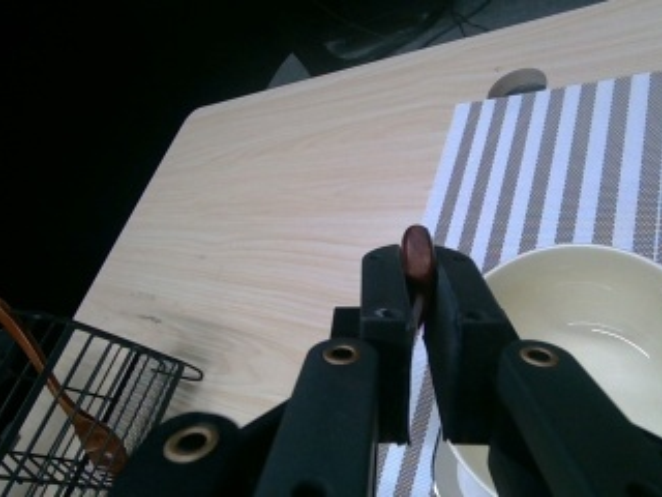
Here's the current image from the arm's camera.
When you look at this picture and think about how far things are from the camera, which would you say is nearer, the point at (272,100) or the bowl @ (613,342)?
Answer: the bowl @ (613,342)
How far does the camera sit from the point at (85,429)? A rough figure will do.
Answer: 37 centimetres
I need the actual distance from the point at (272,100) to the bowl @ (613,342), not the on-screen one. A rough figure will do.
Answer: 51 centimetres
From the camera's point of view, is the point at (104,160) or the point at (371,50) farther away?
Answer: the point at (371,50)
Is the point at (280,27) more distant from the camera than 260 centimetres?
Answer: no
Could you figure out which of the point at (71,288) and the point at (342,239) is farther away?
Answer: the point at (71,288)
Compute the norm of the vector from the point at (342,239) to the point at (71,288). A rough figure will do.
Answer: 100 centimetres
